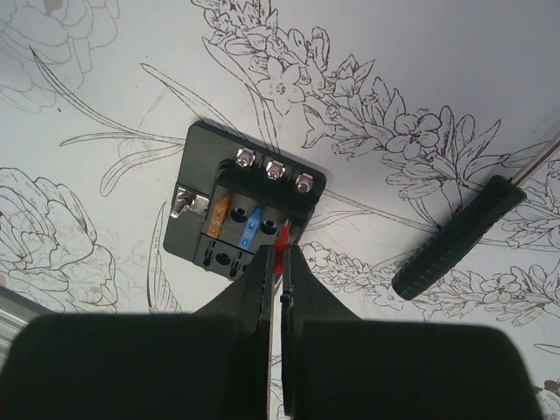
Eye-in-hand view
### Tell me the distance from the viewpoint to the spot at pixel (270, 51).
About 0.142 m from the camera.

### Tell me the distance from the viewpoint to the spot at pixel (152, 101).
About 0.163 m from the camera.

### Tell me the distance from the viewpoint to the spot at pixel (524, 83).
About 0.131 m from the camera.

### Tell me the distance from the viewpoint to the spot at pixel (259, 271).
About 0.108 m from the camera.

